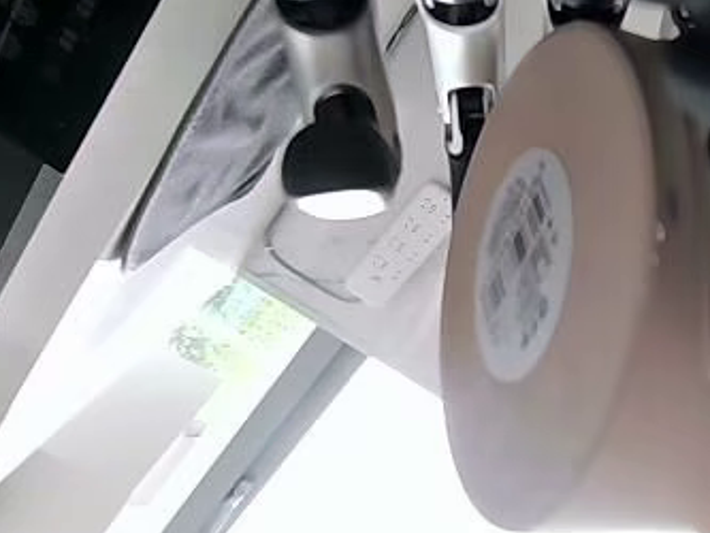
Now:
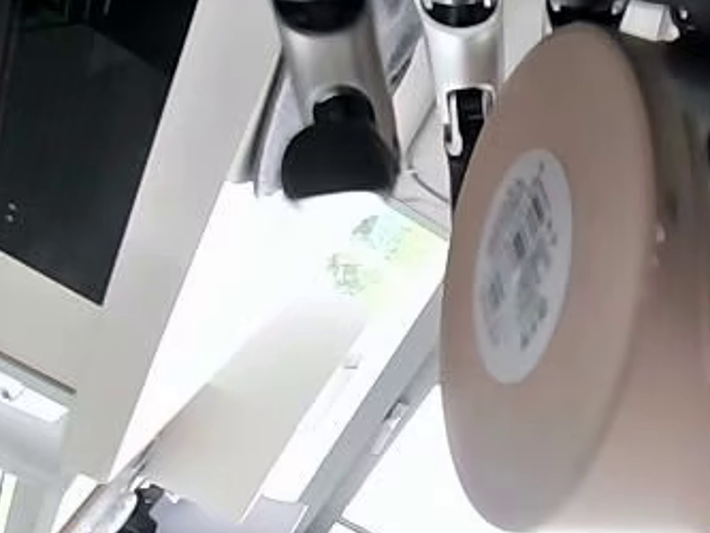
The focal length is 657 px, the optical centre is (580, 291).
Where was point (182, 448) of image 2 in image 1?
[2, 517]
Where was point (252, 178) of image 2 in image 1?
[121, 256]
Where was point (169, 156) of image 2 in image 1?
[54, 234]
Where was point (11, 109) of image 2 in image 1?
out of view
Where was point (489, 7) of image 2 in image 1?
on the gripper
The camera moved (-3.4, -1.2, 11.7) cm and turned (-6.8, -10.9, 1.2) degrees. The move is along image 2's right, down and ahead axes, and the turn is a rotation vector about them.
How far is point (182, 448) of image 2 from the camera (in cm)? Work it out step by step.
In image 1: (2, 517)
Lens distortion: small
Corrected for the turn = (2, 517) rotated by (6.8, 10.9, -1.2) degrees = (210, 419)
Shift in y = 419 - 448 = -29 px
Pixels from centre = 419 - 291 = 128 px
Depth = (focal length × move down - pixels from centre × move ahead) / shift = (657 × (-1.2) - 128 × 11.7) / (-29) = (-788.4 - 1497.6) / (-29) = -2286 / (-29) = 78.8 cm
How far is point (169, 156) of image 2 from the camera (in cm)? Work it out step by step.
In image 1: (54, 234)
Lens distortion: small
Corrected for the turn = (54, 234) rotated by (6.8, 10.9, -1.2) degrees = (226, 174)
Shift in x = 226 - 169 = 57 px
Pixels from centre = 226 - 580 = -354 px
Depth = (focal length × move right - pixels from centre × move ahead) / shift = (657 × (-3.4) - (-354) × 11.7) / 57 = (-2233.8 - (-4141.8)) / 57 = 1908 / 57 = 33.5 cm
